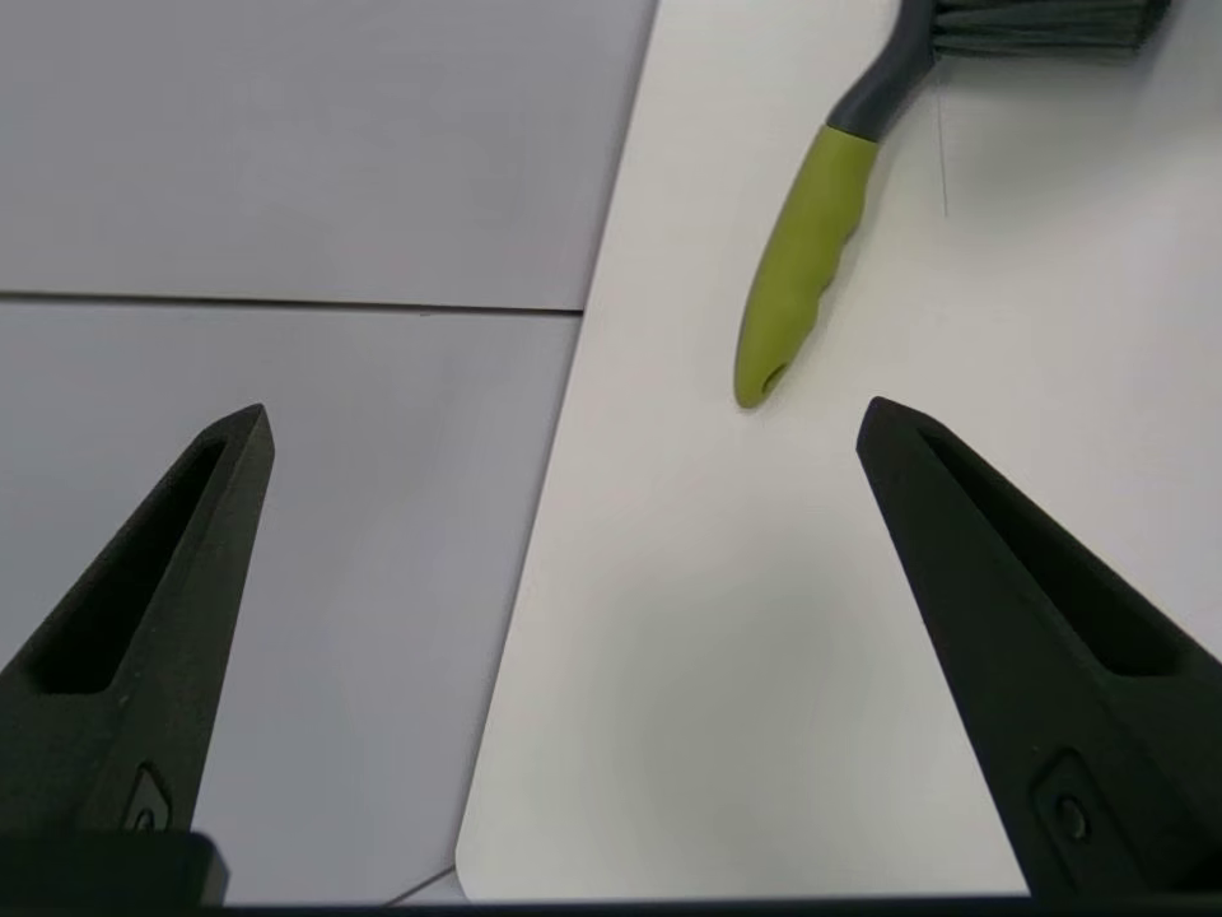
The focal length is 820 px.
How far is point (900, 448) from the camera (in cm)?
11.3
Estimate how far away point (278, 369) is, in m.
0.358
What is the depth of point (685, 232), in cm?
40.1
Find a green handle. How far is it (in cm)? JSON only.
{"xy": [821, 214], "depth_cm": 32.2}
